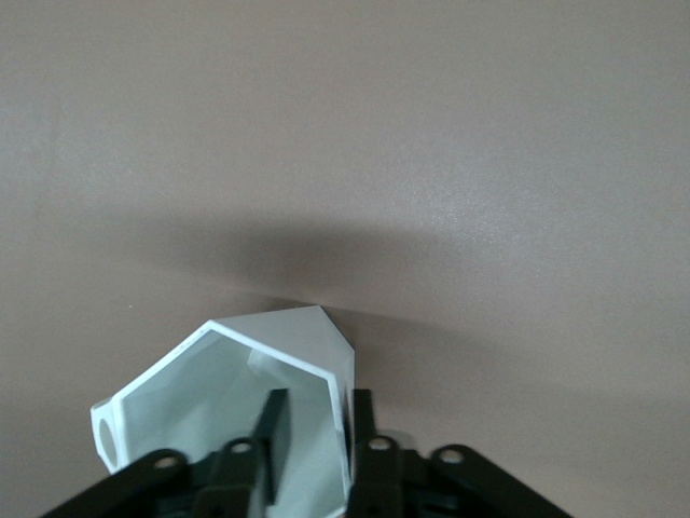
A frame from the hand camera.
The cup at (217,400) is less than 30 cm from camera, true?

yes

